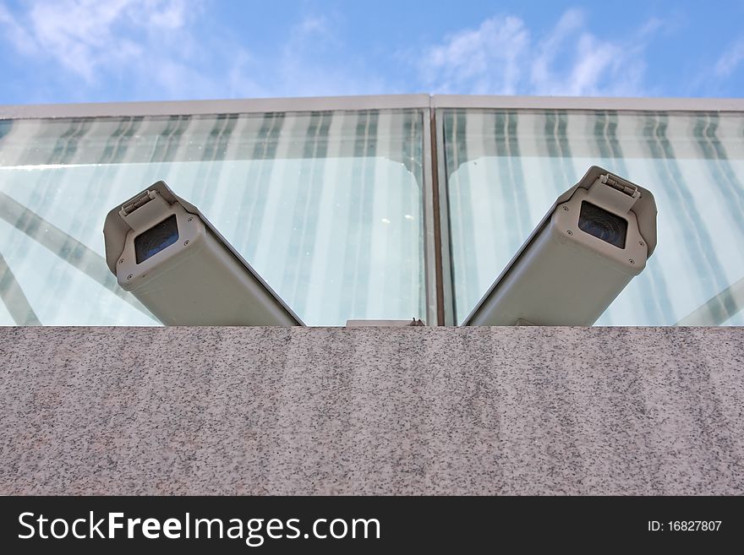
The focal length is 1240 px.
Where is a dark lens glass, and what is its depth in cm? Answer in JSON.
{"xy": [155, 239], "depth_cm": 177.2}
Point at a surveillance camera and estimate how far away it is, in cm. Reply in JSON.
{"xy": [186, 265], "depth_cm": 172.6}
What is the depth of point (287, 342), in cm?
168.8
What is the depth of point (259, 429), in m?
1.573
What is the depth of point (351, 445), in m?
1.545
